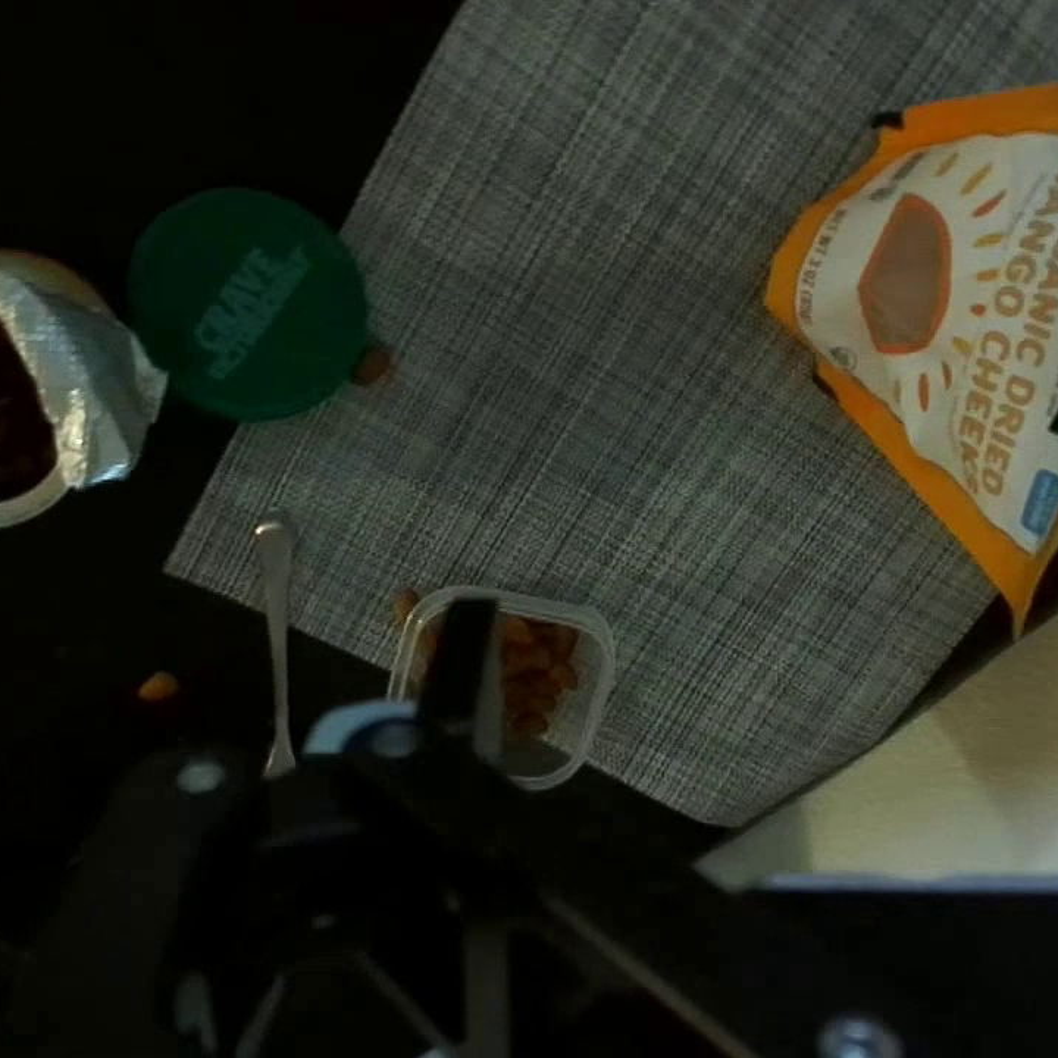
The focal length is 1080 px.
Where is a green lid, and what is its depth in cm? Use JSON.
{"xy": [247, 303], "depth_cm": 41.1}
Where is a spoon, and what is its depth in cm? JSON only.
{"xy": [274, 534], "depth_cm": 44.7}
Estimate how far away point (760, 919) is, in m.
0.080
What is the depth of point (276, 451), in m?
0.439
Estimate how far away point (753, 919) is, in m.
0.081
